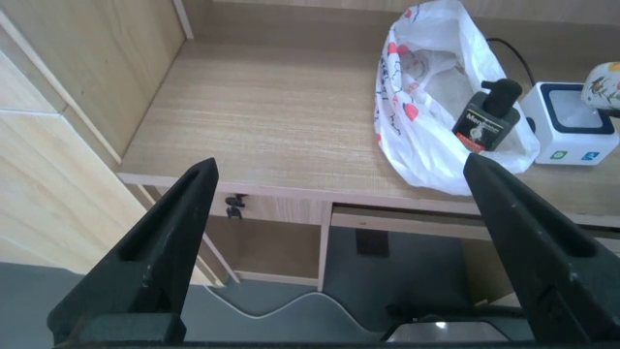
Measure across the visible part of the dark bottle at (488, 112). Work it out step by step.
True size ~ 6.0 cm
Opposite edges: (471, 100), (511, 128)
Apparent size = sqrt((511 - 471)**2 + (128 - 100)**2) = 49 px
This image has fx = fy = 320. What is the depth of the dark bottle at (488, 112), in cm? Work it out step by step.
Distance = focal length * true size / apparent size = 320 * 6.0 / 49 = 39.2 cm
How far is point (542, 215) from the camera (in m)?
0.094
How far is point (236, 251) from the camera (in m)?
0.963
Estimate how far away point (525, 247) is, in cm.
9.1
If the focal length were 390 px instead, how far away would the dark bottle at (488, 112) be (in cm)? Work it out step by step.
Distance = focal length * true size / apparent size = 390 * 6.0 / 49 = 47.8 cm
